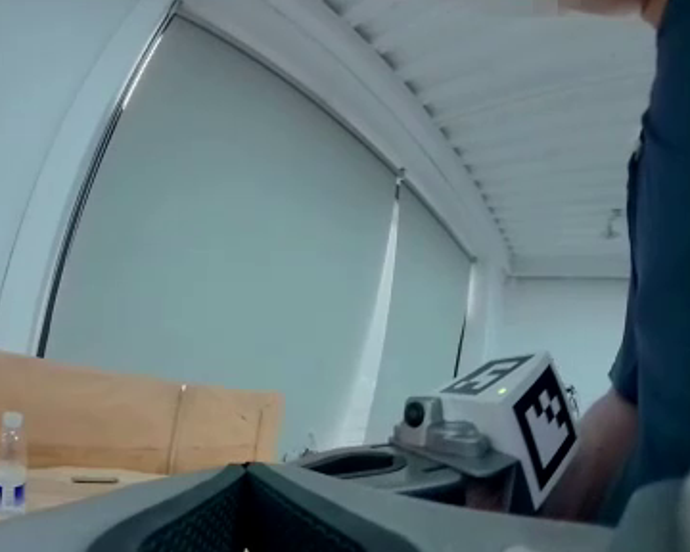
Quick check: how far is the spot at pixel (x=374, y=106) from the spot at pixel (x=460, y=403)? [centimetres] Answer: 205.4
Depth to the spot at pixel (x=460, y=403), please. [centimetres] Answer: 17.1
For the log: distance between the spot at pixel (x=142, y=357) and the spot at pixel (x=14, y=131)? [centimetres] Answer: 82.9
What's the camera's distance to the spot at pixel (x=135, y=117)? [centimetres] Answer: 86.8
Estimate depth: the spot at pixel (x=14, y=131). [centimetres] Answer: 41.1
